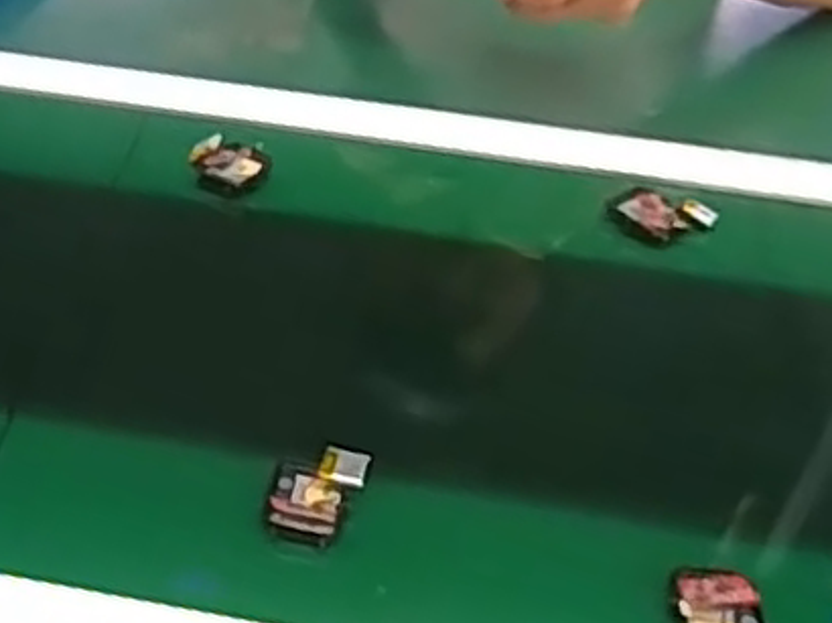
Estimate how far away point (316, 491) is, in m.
0.592
